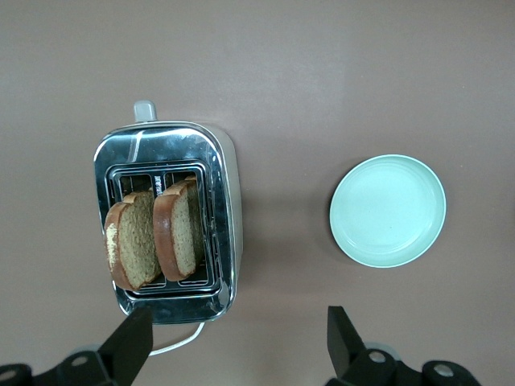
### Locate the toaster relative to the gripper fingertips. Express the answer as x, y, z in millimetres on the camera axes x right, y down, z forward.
(-112, -109, 181)

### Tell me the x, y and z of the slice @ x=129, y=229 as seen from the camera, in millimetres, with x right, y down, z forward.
(-142, 36, 339)

